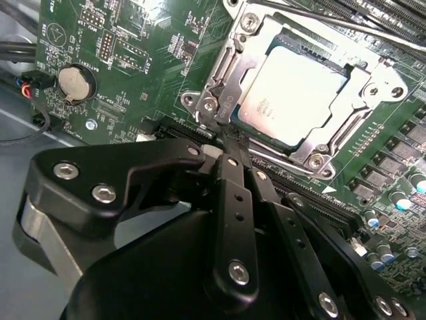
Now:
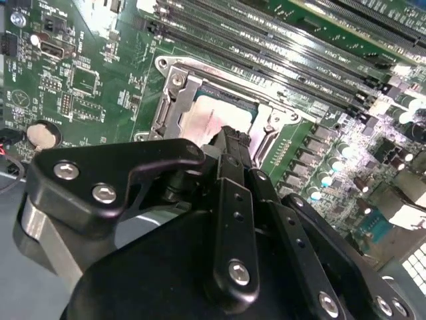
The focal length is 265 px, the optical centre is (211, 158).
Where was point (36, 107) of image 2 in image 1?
[73, 47]
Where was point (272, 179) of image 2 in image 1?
[346, 174]
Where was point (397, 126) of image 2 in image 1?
out of view
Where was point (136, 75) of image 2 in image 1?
[196, 14]
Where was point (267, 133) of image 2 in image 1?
[355, 110]
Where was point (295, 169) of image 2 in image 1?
[382, 164]
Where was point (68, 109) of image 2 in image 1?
[108, 53]
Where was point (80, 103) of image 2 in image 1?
[123, 47]
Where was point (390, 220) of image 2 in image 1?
out of view
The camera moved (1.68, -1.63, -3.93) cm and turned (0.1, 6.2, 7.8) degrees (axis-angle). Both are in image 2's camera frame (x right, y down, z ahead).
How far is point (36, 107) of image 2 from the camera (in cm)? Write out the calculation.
Match in image 1: (73, 47)
Lens distortion: small
Corrected for the turn = (73, 47) rotated by (-0.1, -6.2, -7.8) degrees = (19, 63)
Parallax in y = 63 - 107 = -44 px
Pixels from centre = 63 - 158 = -95 px
Depth = (focal length * move down - pixels from centre * move ahead) / parallax = (265 * (-1.63) - (-95) * (-3.93)) / (-44) = (-431.95 - 373.35) / (-44) = -805.3 / (-44) = 18.3 cm
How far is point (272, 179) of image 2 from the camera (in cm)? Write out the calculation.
Match in image 1: (346, 174)
Lens distortion: small
Corrected for the turn = (346, 174) rotated by (-0.1, -6.2, -7.8) degrees = (313, 158)
Parallax in x = 313 - 272 = 41 px
Pixels from centre = 313 - 211 = 102 px
Depth = (focal length * move right - pixels from centre * move ahead) / parallax = (265 * 1.68 - 102 * (-3.93)) / 41 = (445.2 - (-400.86)) / 41 = 846.06 / 41 = 20.6 cm
